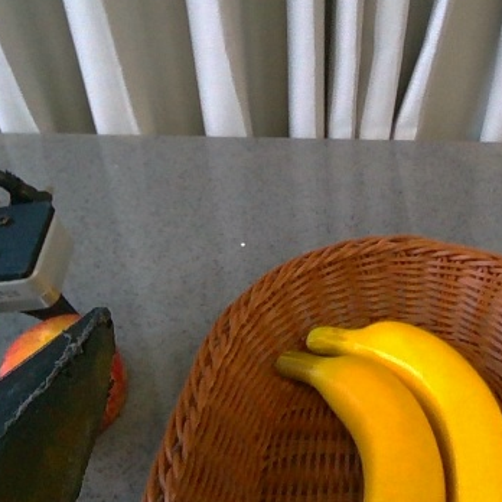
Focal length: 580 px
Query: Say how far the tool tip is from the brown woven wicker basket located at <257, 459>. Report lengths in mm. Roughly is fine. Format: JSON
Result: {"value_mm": 242}
